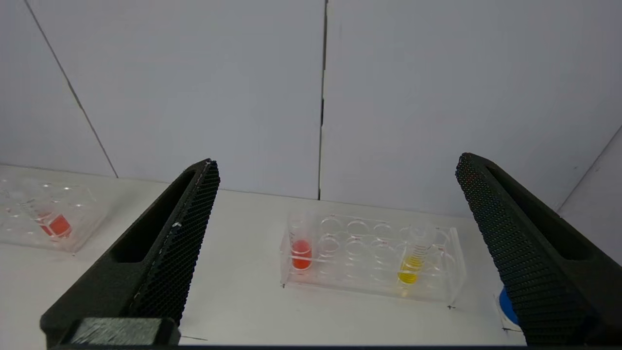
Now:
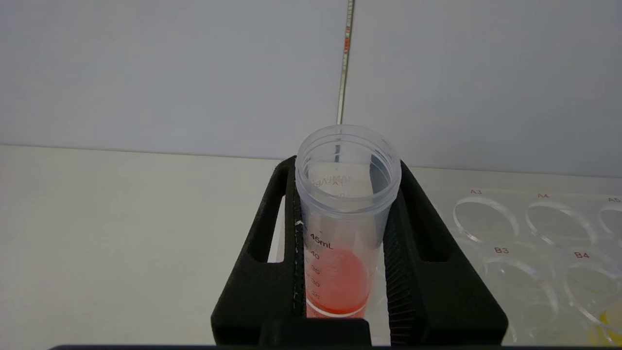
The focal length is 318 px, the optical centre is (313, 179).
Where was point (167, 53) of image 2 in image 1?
[243, 150]
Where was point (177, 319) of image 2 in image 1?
[244, 261]
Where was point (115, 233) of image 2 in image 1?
[216, 227]
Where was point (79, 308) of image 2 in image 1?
[207, 254]
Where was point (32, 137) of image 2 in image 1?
[172, 178]
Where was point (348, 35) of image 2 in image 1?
[320, 148]
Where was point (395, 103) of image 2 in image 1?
[344, 175]
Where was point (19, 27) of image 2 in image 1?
[184, 138]
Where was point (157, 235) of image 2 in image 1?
[234, 229]
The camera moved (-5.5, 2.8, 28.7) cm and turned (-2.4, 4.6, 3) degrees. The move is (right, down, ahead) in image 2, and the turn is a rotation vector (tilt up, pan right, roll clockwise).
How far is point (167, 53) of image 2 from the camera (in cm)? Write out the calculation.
Same point in image 1: (243, 150)
Lens distortion: small
Without the rotation = (243, 150) rotated by (2.4, -4.6, -3) degrees = (213, 140)
Disparity in y = 140 - 53 = 87 px
Pixels from centre = 140 - 179 = -39 px
Depth = (focal length · move down - pixels from centre · move ahead) / disparity = (318 · 2.8 - (-39) · 28.7) / 87 = (890.4 - (-1119.3)) / 87 = 2009.7 / 87 = 23.1 cm
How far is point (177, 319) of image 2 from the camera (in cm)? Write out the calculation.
Same point in image 1: (244, 261)
Lens distortion: small
Without the rotation = (244, 261) rotated by (2.4, -4.6, -3) degrees = (222, 253)
Disparity in y = 253 - 319 = -66 px
Pixels from centre = 253 - 179 = 74 px
Depth = (focal length · move down - pixels from centre · move ahead) / disparity = (318 · 2.8 - 74 · 28.7) / (-66) = (890.4 - 2123.8) / (-66) = -1233.4 / (-66) = 18.7 cm
